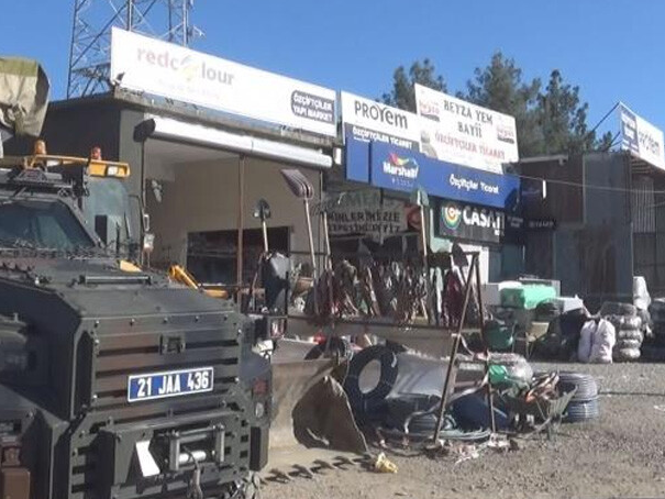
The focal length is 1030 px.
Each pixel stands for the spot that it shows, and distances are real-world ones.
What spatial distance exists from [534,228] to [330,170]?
11837 mm

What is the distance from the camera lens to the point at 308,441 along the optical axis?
30.2 feet

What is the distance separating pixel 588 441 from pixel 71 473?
768cm

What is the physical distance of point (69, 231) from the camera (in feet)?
21.9

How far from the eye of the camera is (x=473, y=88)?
56.6m

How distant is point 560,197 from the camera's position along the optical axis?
107 feet

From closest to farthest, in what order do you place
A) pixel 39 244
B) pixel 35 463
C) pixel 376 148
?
pixel 35 463
pixel 39 244
pixel 376 148

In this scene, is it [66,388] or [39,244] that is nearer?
[66,388]

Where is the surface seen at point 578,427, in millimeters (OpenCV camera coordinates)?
(2824, 2035, 11753)

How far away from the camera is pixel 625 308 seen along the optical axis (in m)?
21.6

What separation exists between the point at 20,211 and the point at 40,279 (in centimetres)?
159

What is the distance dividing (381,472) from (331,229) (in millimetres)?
17230

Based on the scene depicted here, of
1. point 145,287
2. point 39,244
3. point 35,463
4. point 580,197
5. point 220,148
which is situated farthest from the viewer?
point 580,197

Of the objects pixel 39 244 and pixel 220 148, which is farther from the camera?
pixel 220 148

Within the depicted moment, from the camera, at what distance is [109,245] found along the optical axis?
697cm

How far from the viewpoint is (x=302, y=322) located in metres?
11.4

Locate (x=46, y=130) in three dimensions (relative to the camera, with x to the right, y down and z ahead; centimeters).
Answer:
(-524, -219, 1890)

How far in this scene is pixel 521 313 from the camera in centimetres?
2315

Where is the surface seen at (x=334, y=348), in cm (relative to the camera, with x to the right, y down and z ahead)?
(2, 105, 1081)

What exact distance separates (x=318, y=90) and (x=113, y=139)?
6247 mm

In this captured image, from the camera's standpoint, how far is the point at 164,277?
6.08 m

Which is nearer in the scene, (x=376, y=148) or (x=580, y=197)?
(x=376, y=148)

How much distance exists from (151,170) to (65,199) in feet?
52.4
